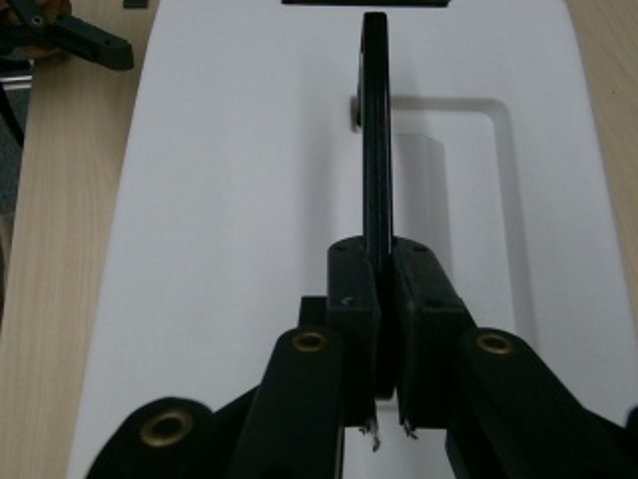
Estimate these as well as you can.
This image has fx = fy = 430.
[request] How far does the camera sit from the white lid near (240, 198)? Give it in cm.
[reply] 16.7 centimeters
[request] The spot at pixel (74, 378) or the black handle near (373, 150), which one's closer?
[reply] the black handle near (373, 150)
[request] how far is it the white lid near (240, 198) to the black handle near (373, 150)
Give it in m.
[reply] 0.070 meters
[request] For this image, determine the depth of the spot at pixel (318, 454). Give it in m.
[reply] 0.050 meters
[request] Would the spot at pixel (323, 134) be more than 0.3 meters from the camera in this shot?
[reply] no
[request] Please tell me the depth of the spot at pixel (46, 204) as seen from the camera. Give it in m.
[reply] 0.320 meters
